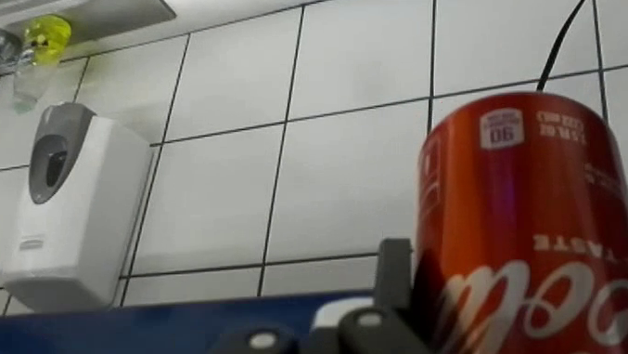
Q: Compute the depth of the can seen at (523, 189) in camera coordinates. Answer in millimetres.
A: Looks like 146 millimetres.
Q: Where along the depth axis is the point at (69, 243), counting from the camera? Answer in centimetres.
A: It's about 87.1 centimetres away.
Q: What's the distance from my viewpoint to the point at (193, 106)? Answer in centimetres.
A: Roughly 101.7 centimetres.
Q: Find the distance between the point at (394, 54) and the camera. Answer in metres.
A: Approximately 0.888 metres.
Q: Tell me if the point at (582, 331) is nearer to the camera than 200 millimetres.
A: yes
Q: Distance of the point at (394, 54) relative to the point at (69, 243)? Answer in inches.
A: Straight line: 18.5 inches.
